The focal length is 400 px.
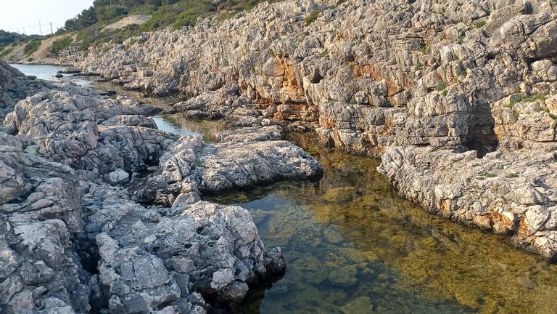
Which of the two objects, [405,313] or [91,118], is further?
[91,118]

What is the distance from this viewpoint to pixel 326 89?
43219 millimetres

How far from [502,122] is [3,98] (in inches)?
2155

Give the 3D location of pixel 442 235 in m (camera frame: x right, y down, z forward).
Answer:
(9.77, 4.68, 23.53)

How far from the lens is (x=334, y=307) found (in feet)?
58.9

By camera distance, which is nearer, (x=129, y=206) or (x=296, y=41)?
(x=129, y=206)

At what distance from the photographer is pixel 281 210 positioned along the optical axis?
2814 cm

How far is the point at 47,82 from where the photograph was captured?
6694 centimetres

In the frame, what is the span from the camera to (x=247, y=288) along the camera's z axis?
18.8 metres

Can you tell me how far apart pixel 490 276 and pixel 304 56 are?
35045 millimetres

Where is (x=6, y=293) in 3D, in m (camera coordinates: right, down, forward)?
(-9.17, 4.58, 13.32)

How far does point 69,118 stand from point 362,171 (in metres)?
25.5

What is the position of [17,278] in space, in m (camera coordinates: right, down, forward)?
(-9.10, 4.23, 13.77)

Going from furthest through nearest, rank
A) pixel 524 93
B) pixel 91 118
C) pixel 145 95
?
1. pixel 145 95
2. pixel 91 118
3. pixel 524 93

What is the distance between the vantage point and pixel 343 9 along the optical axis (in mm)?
53000

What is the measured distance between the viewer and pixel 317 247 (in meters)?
23.1

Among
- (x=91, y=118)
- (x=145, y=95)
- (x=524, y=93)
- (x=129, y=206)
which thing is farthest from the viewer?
(x=145, y=95)

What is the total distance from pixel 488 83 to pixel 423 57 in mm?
6875

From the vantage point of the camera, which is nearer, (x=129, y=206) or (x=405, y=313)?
(x=405, y=313)

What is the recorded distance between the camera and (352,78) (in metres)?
41.1

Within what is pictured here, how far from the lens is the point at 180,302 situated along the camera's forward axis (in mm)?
16562

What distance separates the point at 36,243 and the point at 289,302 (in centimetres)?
1092

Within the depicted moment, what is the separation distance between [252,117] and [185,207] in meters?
28.9
